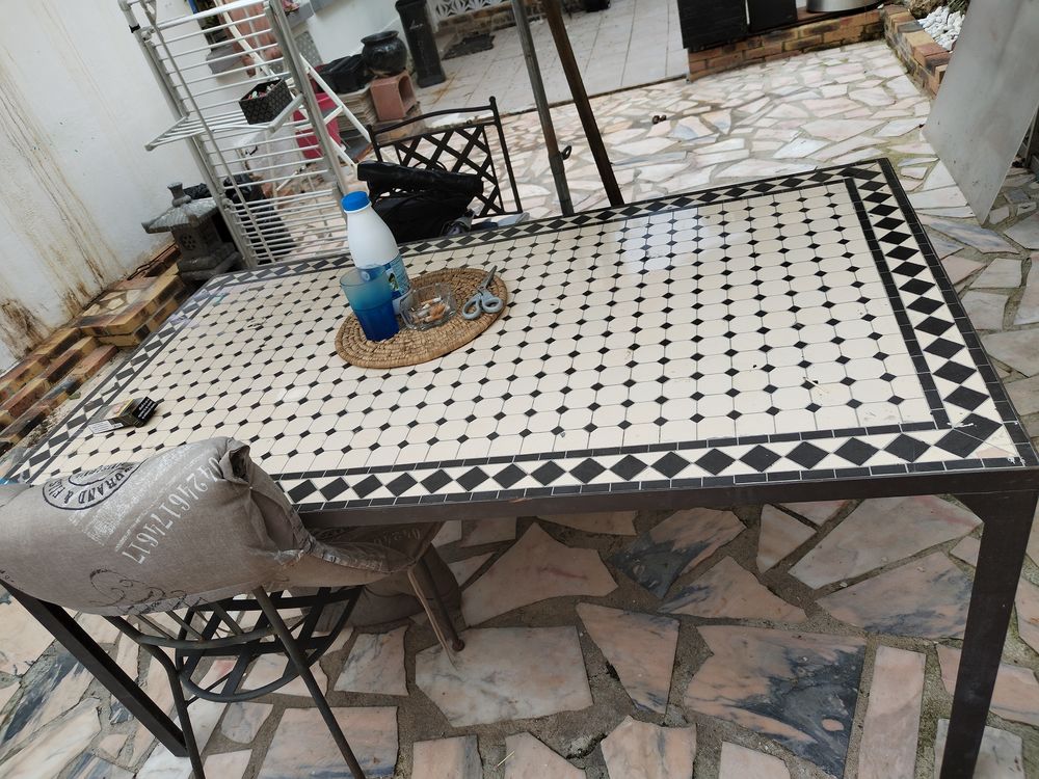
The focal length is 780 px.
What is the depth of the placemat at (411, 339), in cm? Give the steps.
Endpoints: (342, 360), (503, 279)
Actual size ~ 34.5 cm
Size in pixels = sqrt((503 - 342)**2 + (360 - 279)**2) = 180 px
Depth = focal length * actual size / size in pixels = 780 * 34.5 / 180 = 149.5 cm
